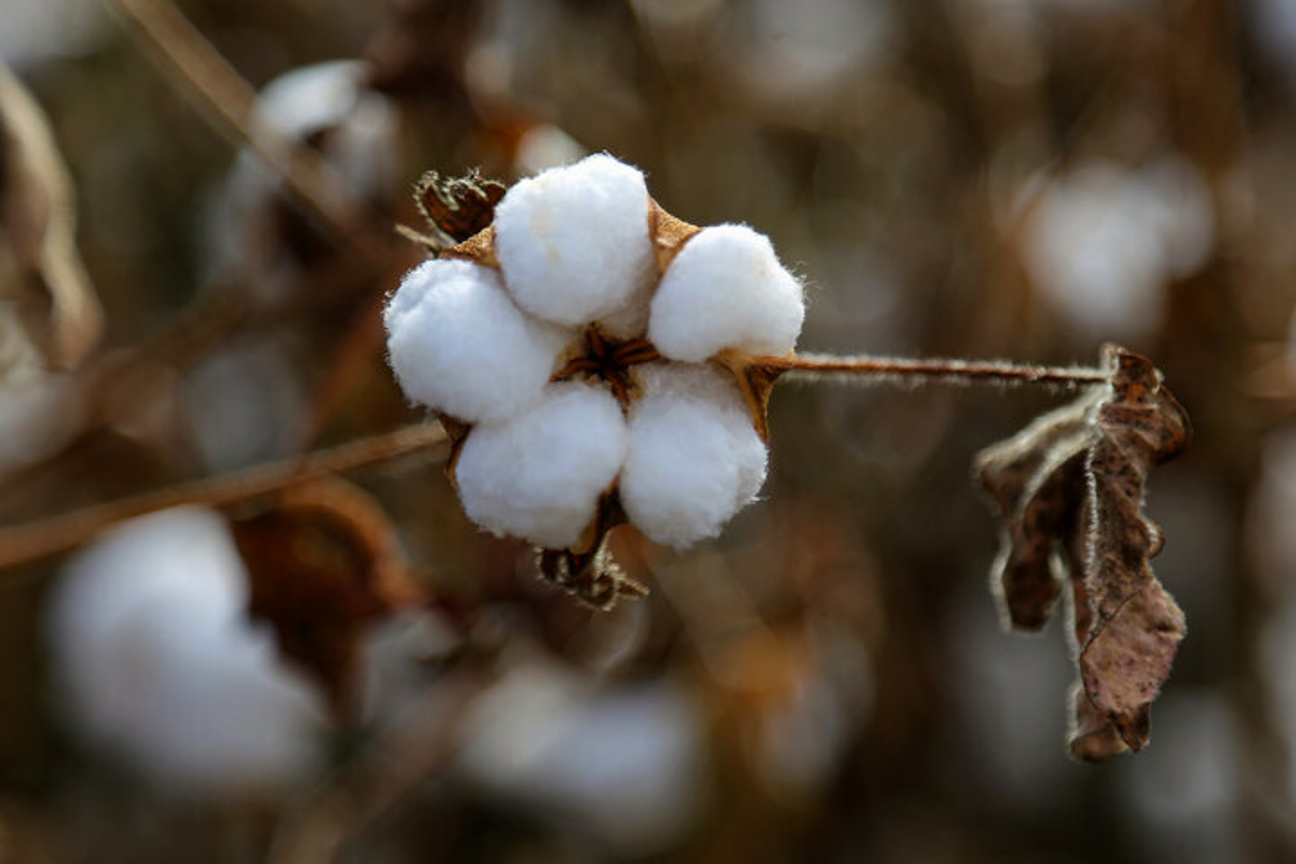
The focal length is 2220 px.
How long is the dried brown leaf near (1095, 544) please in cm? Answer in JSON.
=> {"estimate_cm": 6.9}
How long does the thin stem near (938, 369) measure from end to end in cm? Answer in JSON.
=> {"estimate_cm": 5.8}
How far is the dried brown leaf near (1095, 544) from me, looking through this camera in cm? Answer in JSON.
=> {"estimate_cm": 36.8}
